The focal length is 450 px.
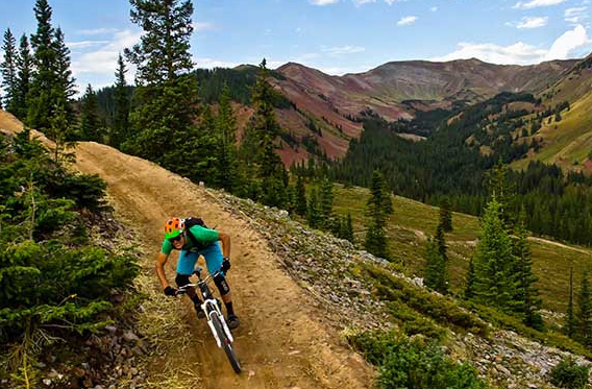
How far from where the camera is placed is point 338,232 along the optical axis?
68.4m

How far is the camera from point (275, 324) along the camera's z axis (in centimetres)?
1032

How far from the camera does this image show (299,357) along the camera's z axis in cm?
896

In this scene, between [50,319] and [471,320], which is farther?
[471,320]

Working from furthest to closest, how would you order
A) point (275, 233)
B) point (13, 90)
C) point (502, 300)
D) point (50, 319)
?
point (13, 90) → point (502, 300) → point (275, 233) → point (50, 319)

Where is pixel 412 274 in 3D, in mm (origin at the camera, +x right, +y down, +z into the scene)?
(6327, 4381, 24501)

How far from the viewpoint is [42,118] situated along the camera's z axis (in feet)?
142

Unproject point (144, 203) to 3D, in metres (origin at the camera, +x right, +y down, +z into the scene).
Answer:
(-6.85, 0.43, 20.40)

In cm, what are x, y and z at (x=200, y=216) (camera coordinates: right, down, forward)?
(-403, 93, 1906)

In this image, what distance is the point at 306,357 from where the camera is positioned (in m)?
8.95

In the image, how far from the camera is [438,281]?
54.2 metres

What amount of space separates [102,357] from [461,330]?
42.9 ft

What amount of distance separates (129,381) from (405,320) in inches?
367

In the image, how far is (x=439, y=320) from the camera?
16687 millimetres

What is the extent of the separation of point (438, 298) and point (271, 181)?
38284 mm

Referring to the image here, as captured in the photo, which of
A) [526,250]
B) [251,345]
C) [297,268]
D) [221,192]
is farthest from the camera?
[526,250]

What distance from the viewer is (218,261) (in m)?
9.57

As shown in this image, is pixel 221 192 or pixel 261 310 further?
pixel 221 192

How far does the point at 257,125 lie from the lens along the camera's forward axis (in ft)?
179

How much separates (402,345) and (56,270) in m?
6.64

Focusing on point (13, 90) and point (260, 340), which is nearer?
point (260, 340)

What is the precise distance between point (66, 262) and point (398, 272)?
18.4 meters

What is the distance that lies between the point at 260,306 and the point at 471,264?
2210 inches
